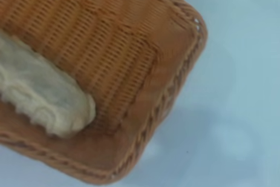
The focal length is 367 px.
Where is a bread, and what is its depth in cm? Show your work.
Pixel: (43, 92)
Opposite edges: (19, 113), (54, 64)
Span in pixels = sqrt((54 - 19)**2 + (113 - 64)**2) = 60 px
True span ~ 6.2 cm
Distance = focal length * true span / span in pixels = 367 * 6.2 / 60 = 37.9 cm
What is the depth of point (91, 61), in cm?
42.8
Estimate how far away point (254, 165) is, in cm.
45.9
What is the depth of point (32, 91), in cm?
35.9
